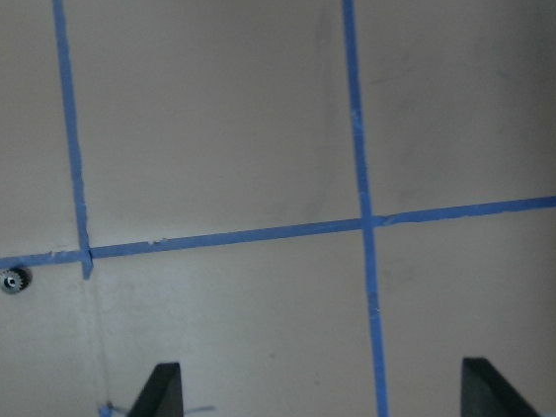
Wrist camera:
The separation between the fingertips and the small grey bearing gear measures 0.337 m.
